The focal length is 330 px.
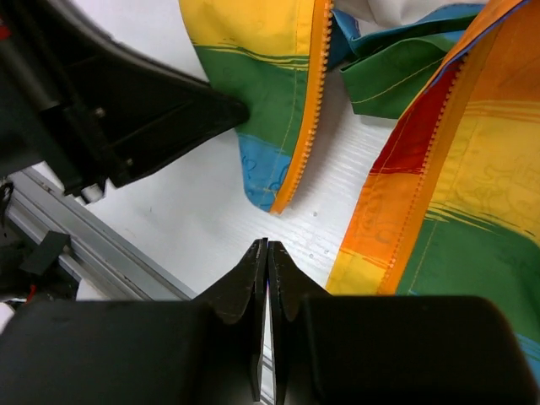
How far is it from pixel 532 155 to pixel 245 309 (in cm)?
14.3

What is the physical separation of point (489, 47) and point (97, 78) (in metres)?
0.168

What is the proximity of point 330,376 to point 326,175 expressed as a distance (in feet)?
0.589

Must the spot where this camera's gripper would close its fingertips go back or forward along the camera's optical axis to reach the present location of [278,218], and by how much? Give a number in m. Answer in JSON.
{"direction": "forward", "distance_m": 0.078}

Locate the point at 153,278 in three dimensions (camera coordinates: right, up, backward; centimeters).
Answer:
(-10.1, -6.9, -29.7)

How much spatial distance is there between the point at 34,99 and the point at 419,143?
0.173 m

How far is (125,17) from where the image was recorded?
0.286 metres

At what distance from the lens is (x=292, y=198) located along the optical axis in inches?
8.70

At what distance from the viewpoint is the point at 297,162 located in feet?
0.622

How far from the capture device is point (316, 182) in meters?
0.211

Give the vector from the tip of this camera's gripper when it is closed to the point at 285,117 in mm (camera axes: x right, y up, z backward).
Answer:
(10, 67, -36)

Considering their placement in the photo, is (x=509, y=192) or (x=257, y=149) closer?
(x=509, y=192)

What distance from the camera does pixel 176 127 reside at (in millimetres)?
186

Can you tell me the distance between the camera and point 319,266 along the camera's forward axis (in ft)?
0.706

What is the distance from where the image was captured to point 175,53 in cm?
26.0

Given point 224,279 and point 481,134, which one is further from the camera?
point 481,134

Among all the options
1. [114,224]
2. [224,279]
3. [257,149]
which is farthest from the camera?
[114,224]

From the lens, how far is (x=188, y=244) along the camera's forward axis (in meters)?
0.271

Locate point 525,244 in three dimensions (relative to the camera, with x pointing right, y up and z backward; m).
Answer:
(0.119, -0.020, -0.151)

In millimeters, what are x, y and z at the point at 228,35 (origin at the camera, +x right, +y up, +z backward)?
(-21, 91, -181)

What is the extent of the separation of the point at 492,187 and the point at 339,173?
79mm

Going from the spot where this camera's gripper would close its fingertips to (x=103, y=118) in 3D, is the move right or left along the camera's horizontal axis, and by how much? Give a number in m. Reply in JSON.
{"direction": "left", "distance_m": 0.080}

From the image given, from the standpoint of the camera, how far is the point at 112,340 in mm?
31

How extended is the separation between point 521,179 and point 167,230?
0.793 ft

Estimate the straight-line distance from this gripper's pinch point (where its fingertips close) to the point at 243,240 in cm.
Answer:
9.6

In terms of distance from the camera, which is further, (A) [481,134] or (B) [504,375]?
(A) [481,134]

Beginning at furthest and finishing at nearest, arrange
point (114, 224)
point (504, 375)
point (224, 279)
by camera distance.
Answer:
1. point (114, 224)
2. point (224, 279)
3. point (504, 375)
